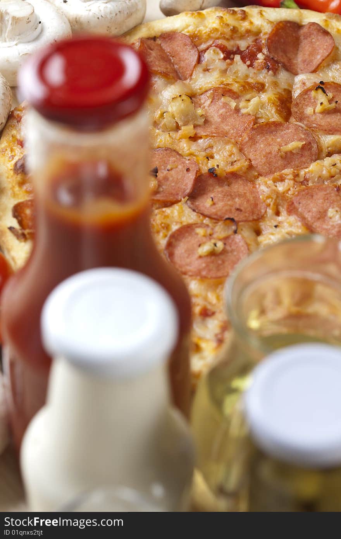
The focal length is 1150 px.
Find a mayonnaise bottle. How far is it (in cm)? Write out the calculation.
Position in the image: (106, 395)
Opposite edges: (104, 486), (113, 268)
Apparent size = √((113 − 104)² + (486 − 268)²) = 218 px
True size ≈ 7.1 cm
Distance from the camera = focal length × true size / apparent size = 1150 × 7.1 / 218 = 37.5 cm
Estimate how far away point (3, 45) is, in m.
0.718
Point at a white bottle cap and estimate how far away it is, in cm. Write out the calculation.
Position in the image: (110, 322)
Opposite edges: (41, 316), (177, 327)
Apparent size = √((177 − 41)² + (327 − 316)²) = 136 px
True size ≈ 4.2 cm
Distance from the camera = focal length × true size / apparent size = 1150 × 4.2 / 136 = 35.5 cm
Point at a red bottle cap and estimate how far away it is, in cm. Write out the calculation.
Position in the image: (85, 81)
Opposite edges: (18, 82), (147, 81)
Apparent size = √((147 − 18)² + (82 − 81)²) = 129 px
True size ≈ 4.3 cm
Distance from the camera = focal length × true size / apparent size = 1150 × 4.3 / 129 = 38.3 cm
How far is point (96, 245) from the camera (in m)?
0.405
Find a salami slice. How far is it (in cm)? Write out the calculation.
Position in the image: (204, 251)
Opposite edges: (166, 247), (245, 255)
Apparent size = √((245 − 166)² + (255 − 247)²) = 79 px
True size ≈ 4.2 cm
Distance from the camera = focal length × true size / apparent size = 1150 × 4.2 / 79 = 61.1 cm
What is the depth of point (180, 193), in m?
0.640
